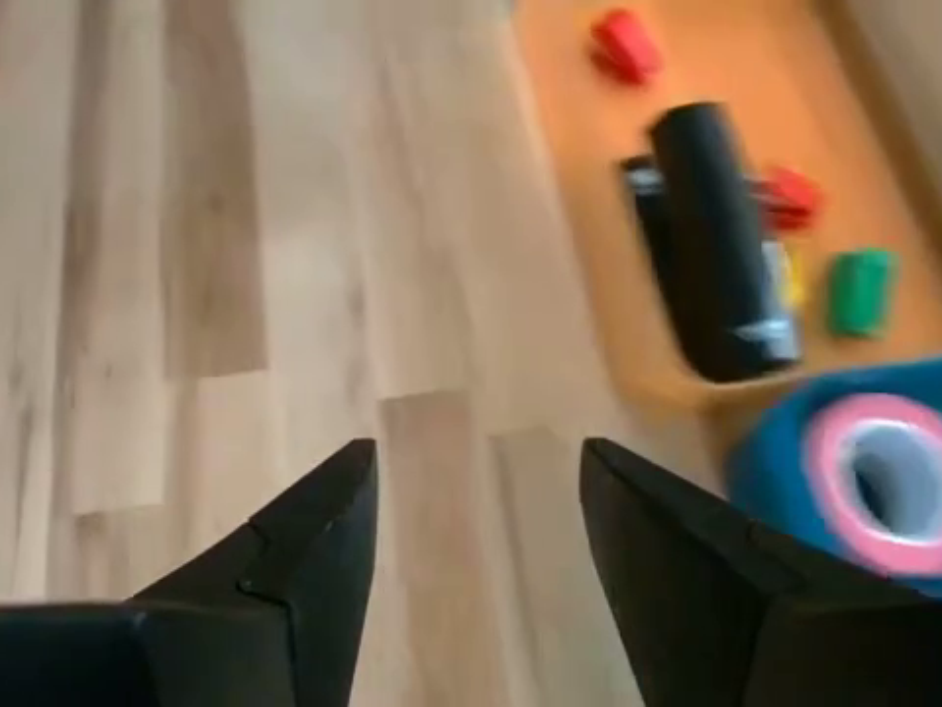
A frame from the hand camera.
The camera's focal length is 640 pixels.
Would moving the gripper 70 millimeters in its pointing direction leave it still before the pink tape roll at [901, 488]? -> Yes.
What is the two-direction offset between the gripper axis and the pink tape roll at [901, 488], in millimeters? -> Jog 160 millimeters right and 69 millimeters down.
